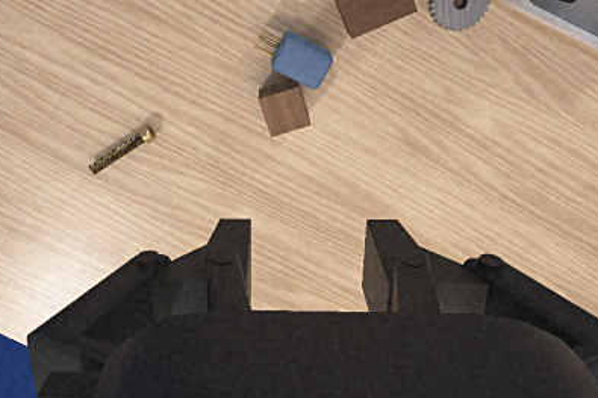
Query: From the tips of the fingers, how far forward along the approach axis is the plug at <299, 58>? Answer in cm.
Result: 29.1
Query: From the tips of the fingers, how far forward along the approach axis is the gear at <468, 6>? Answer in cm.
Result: 31.2
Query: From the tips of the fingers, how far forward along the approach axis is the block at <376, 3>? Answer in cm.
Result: 29.7
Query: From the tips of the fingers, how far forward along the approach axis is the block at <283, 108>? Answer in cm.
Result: 29.3
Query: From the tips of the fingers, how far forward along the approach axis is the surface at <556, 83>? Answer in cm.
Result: 32.3
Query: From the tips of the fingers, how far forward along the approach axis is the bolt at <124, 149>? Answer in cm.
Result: 31.6
